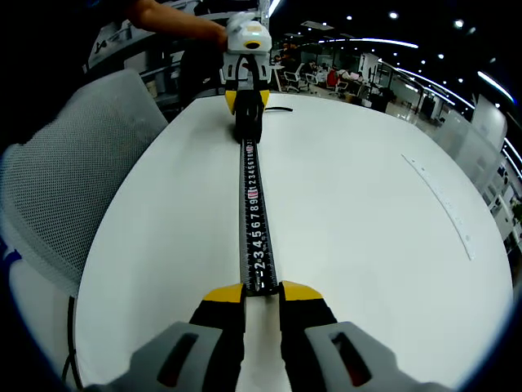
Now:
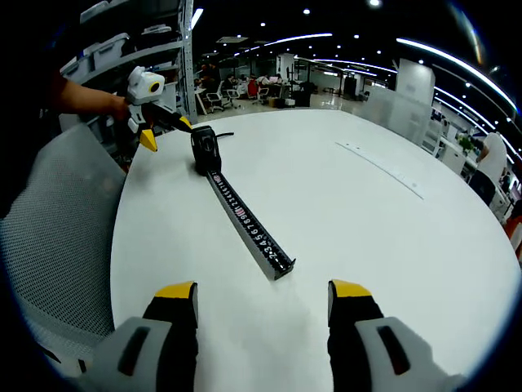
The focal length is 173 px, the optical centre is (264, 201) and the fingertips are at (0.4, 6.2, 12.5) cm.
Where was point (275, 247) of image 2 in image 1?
[268, 255]
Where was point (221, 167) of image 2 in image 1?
[261, 138]
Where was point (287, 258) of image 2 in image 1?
[274, 277]
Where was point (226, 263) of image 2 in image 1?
[207, 249]
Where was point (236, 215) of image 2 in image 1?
[246, 196]
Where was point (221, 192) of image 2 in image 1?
[245, 164]
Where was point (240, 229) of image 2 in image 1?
[242, 215]
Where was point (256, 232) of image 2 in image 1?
[257, 226]
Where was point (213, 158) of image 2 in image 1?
[253, 125]
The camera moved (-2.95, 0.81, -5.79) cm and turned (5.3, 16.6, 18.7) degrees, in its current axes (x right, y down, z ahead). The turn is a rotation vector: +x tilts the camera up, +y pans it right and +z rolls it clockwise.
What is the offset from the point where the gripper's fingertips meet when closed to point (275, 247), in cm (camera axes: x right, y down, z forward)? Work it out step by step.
Match in image 1: (268, 255)
Lens distortion: small
With the camera's turn undone = (268, 255) rotated by (-5.3, -16.6, -18.7) degrees = (238, 278)
Parallax in x = 238 - 275 = -37 px
Pixels from centre = 238 - 264 = -26 px
Depth = (focal length × move right - pixels from centre × move ahead) / parallax = (173 × (-2.95) - (-26) × (-5.79)) / (-37) = (-510.35 - 150.54) / (-37) = -660.89 / (-37) = 17.9 cm
Right of the camera = (x - centre x) × depth / focal length = (275 - 264) × 17.9 / 173 = 1.1 cm
Down from the camera = (y - centre y) × depth / focal length = (247 - 201) × 17.9 / 173 = 4.8 cm
From the fingertips = (right, down, depth) - fingertips = (1.1, 4.8, 17.9) - (0.4, 6.2, 12.5) = (0.7, -1.4, 5.4) cm
Between the fingers? no
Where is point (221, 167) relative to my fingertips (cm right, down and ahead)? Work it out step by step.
Match in image 1: (261, 138)
Lens distortion: small
With the camera's turn undone = (261, 138) rotated by (-5.3, -16.6, -18.7) degrees = (192, 165)
Parallax in x = 192 - 221 = -29 px
Pixels from centre = 192 - 264 = -72 px
Depth = (focal length × move right - pixels from centre × move ahead) / parallax = (173 × (-2.95) - (-72) × (-5.79)) / (-29) = (-510.35 - 416.88) / (-29) = -927.23 / (-29) = 32.0 cm
Right of the camera ≈ -8.3 cm
Down from the camera ≈ -6.6 cm
From the fingertips = (right, down, depth) - fingertips = (-8.3, -6.6, 32.0) - (0.4, 6.2, 12.5) = (-8.7, -12.8, 19.5) cm
Between the fingers? no
